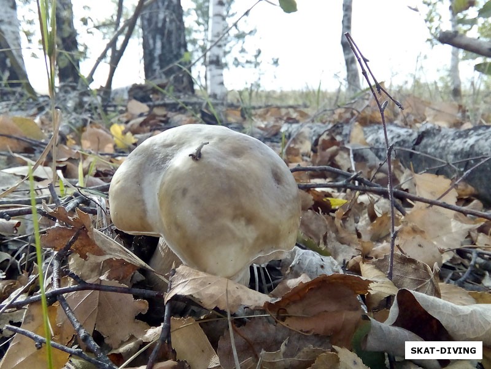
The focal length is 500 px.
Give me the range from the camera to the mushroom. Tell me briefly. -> The mushroom sits about 9.3 inches away.
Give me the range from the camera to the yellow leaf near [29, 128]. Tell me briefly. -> The yellow leaf near [29, 128] sits about 18.8 inches away.
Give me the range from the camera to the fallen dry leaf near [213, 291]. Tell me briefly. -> The fallen dry leaf near [213, 291] sits about 9.1 inches away.
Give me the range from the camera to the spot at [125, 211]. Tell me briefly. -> The spot at [125, 211] sits about 10.0 inches away.
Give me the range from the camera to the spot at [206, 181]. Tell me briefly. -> The spot at [206, 181] sits about 9.4 inches away.
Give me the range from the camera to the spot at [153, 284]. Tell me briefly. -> The spot at [153, 284] sits about 11.1 inches away.
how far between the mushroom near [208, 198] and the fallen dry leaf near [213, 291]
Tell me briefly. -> Close to 1.7 inches.
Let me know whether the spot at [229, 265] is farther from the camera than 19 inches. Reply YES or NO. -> NO
